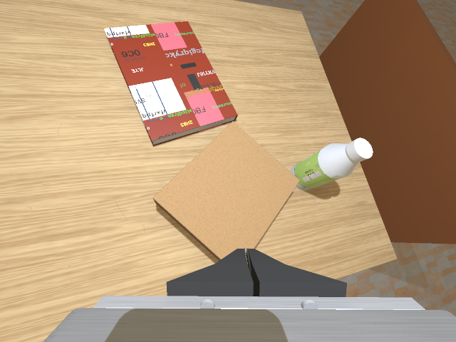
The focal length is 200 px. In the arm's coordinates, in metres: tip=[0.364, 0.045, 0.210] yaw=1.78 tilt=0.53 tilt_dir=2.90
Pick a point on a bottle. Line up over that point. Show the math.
Bottle: pixel (330, 163)
Where the gripper would land: (206, 243)
Offset right in the picture ≈ 0.171 m
Offset up in the picture ≈ 0.111 m
Picture right, in the arm's axes = (cos(yaw), sin(yaw)) = (cos(1.78), sin(1.78)) = (-0.208, 0.978)
Picture up, in the arm's axes = (-sin(yaw), cos(yaw)) = (-0.978, -0.208)
Move = offset right * picture right + offset up * picture up = 0.171 * (-0.208, 0.978) + 0.111 * (-0.978, -0.208) = (-0.144, 0.144) m
New position = tip + move = (0.364, 0.045) + (-0.144, 0.144) = (0.220, 0.189) m
Length of the move = sqrt((-0.144)^2 + 0.144^2) = 0.204 m
Lined up already (within 0.02 m)? 0.204 >= 0.02, so no
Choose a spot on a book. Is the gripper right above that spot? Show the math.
Book: pixel (170, 80)
Where the gripper would land: (206, 243)
Offset right in the picture ≈ -0.073 m
Offset up in the picture ≈ 0.276 m
Picture right, in the arm's axes = (cos(yaw), sin(yaw)) = (cos(1.78), sin(1.78)) = (-0.208, 0.978)
Picture up, in the arm's axes = (-sin(yaw), cos(yaw)) = (-0.978, -0.208)
Move = offset right * picture right + offset up * picture up = -0.073 * (-0.208, 0.978) + 0.276 * (-0.978, -0.208) = (-0.255, -0.129) m
New position = tip + move = (0.364, 0.045) + (-0.255, -0.129) = (0.109, -0.084) m
Length of the move = sqrt((-0.255)^2 + (-0.129)^2) = 0.286 m
Lined up (within 0.02 m)? 0.286 >= 0.02, so no
